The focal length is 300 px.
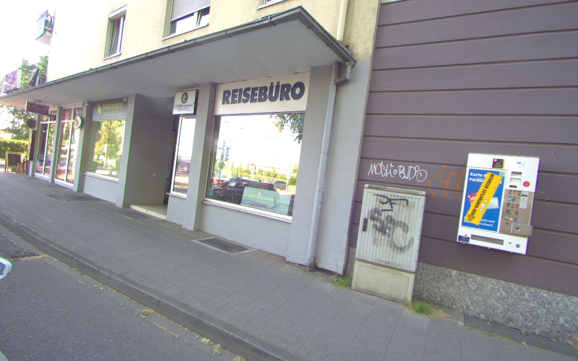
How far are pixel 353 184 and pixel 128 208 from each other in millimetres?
6993

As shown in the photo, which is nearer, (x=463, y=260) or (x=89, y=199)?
(x=463, y=260)

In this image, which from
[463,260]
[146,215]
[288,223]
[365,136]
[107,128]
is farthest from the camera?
[107,128]

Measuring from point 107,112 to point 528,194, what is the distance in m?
11.1

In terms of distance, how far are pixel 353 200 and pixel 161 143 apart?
708cm

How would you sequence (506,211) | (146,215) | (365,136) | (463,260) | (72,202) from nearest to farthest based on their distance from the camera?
(506,211)
(463,260)
(365,136)
(146,215)
(72,202)

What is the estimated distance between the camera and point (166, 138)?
9.28 metres

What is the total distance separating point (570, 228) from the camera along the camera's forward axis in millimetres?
3239

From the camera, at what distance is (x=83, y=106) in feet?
35.1

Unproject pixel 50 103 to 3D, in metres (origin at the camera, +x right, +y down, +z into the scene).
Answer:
(-9.63, -3.30, 11.94)

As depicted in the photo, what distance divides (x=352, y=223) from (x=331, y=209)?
0.37m

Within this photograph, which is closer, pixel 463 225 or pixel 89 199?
pixel 463 225

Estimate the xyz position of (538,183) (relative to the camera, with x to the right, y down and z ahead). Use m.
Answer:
(2.65, -0.05, 3.17)

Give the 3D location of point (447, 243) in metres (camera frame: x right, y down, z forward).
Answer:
(2.01, 0.67, 3.78)

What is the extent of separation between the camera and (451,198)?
379 centimetres

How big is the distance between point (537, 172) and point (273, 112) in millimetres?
3940

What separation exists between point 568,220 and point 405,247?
1.72m

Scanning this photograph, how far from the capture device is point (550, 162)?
334 centimetres

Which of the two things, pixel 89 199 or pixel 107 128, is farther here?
pixel 107 128

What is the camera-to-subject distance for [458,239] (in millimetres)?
3719

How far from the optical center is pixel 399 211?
3.75m

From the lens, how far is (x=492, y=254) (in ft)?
11.7

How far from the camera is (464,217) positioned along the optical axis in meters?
3.47
